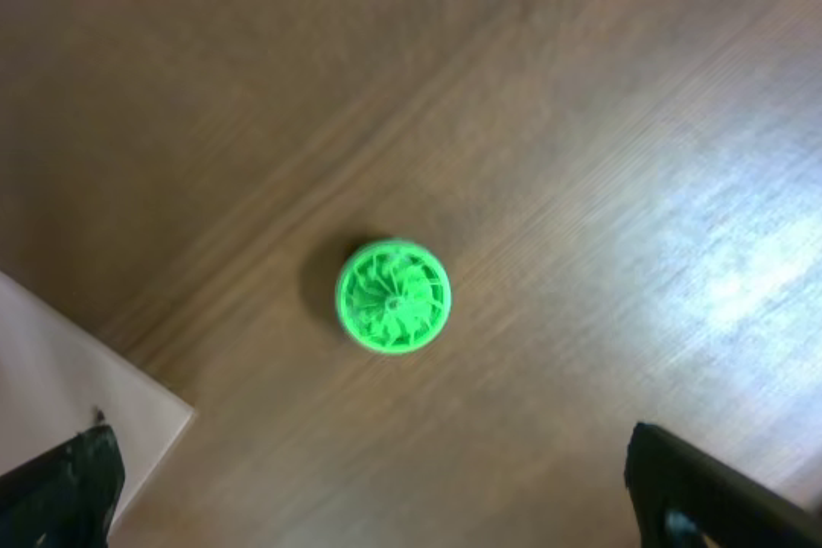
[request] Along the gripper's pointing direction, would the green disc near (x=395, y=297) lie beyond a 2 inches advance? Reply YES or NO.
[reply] YES
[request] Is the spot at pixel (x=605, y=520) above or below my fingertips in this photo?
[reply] below
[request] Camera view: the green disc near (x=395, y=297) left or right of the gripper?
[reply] right
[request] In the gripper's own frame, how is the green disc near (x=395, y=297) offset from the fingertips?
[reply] 0.5 inches to the right, 1.1 inches down, 4.6 inches forward
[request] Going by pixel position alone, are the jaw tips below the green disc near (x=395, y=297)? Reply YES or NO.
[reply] YES
